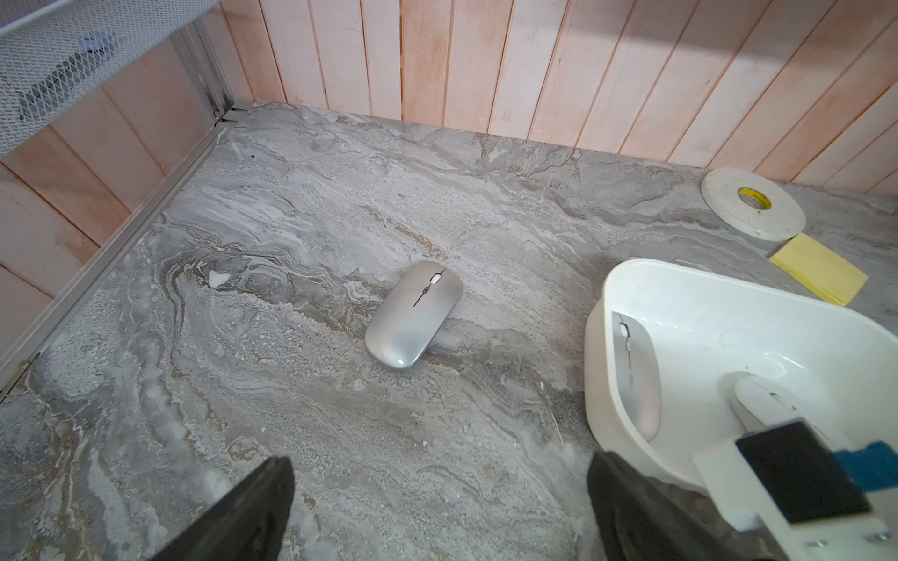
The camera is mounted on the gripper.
Input: How far must the fingertips go to be at the storage box seen at x=594, y=368 in cm? Round it. Reply in plain English.
Output: The distance separating the storage box seen at x=594, y=368 from the fingertips is 19 centimetres.
Input: right of the claw: the leaning silver mouse seen at x=637, y=375?
Output: yes
Input: What's the distance to the loose silver mouse seen at x=414, y=316 from the camera position in cm? Round it. Reply in plain English.
Output: The camera is separated from the loose silver mouse seen at x=414, y=316 by 27 centimetres.
Input: tcp to the leaning silver mouse seen at x=637, y=375 along the approach axis, how far
Use cm. Round it. Reply in plain English.
Output: The leaning silver mouse seen at x=637, y=375 lies ahead of the gripper tips, along the gripper axis, by 13 centimetres.
